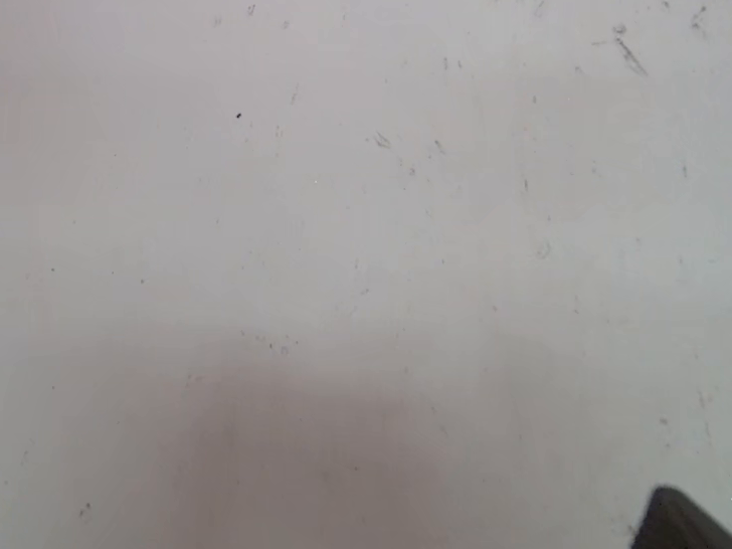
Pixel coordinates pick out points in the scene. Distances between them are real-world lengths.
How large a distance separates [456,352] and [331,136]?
0.266 ft

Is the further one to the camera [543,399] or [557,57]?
[557,57]

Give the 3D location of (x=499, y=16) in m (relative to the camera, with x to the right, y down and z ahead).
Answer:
(0.049, -0.090, 0.246)

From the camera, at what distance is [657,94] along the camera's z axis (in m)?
0.223

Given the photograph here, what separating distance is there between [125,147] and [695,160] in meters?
0.185

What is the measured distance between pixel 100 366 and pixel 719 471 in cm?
15.7

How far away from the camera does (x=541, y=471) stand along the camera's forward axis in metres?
0.173

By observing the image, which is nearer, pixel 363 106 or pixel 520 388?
pixel 520 388

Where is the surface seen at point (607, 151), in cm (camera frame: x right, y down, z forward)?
(7.3, -3.7, 21.4)

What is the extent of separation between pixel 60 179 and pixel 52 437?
0.286 feet

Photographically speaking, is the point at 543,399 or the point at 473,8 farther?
the point at 473,8

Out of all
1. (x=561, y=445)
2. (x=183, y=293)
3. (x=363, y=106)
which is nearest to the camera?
(x=561, y=445)

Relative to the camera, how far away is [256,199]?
0.217 meters

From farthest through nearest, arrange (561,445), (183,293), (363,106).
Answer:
(363,106), (183,293), (561,445)

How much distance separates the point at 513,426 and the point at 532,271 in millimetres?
41

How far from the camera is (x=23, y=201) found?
225 millimetres

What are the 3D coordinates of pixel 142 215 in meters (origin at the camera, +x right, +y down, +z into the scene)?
(-0.075, -0.019, 0.218)

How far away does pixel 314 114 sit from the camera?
0.232 meters

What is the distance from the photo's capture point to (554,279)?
0.642ft

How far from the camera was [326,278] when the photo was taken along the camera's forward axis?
20.1 cm

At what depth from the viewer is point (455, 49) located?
0.240 meters

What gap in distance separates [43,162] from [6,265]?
1.61 inches

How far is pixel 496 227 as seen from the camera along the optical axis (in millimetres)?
205
